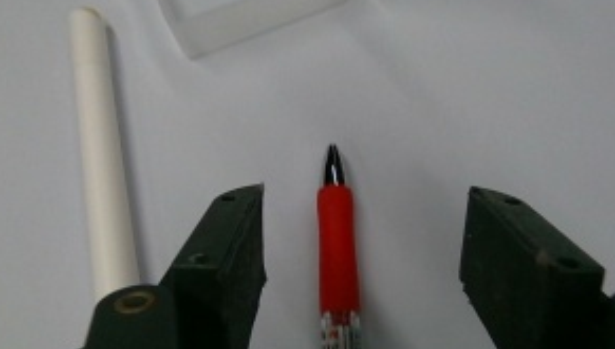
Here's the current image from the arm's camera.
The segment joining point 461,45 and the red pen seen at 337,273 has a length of 10.2 cm.
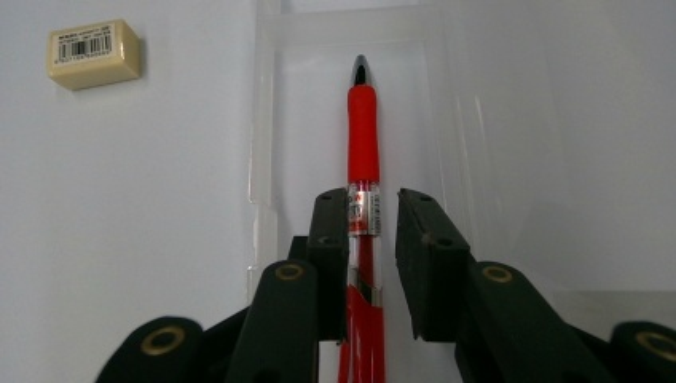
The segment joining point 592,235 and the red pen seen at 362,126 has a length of 9.3 cm.
